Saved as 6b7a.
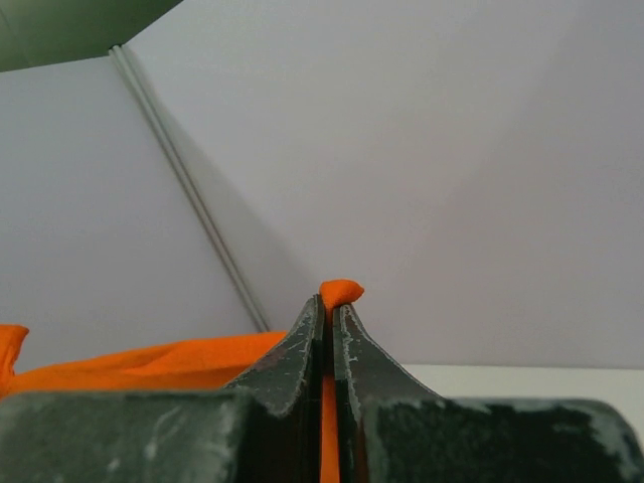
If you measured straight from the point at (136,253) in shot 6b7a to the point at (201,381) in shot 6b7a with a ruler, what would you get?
913 millimetres
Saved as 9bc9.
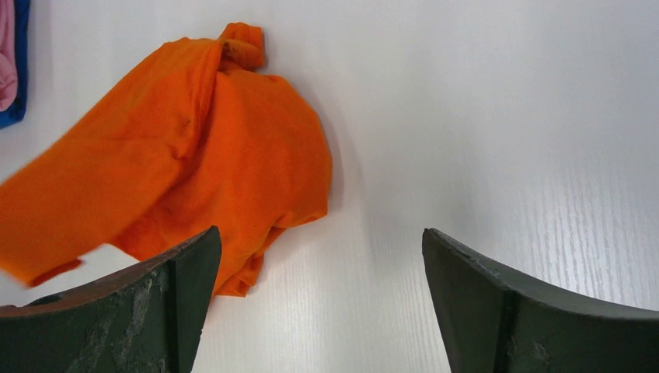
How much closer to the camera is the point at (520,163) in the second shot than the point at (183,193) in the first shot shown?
898 millimetres
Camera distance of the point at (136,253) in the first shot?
999 millimetres
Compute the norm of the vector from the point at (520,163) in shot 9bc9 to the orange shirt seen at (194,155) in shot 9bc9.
232 millimetres
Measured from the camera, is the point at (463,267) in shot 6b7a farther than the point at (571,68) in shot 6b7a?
yes
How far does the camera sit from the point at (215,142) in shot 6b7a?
1027 millimetres
